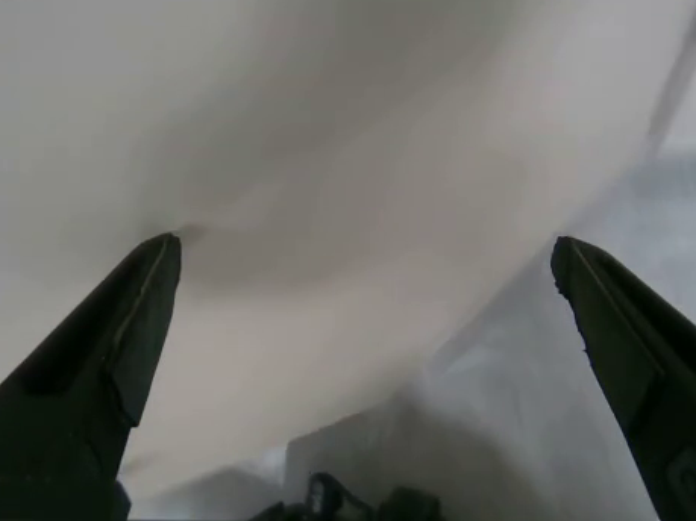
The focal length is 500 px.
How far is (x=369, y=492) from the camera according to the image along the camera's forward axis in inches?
27.90

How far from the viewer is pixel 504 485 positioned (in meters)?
0.62

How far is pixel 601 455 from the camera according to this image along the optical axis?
23.07 inches

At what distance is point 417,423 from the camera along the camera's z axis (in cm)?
68.8

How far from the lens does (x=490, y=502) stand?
632 mm
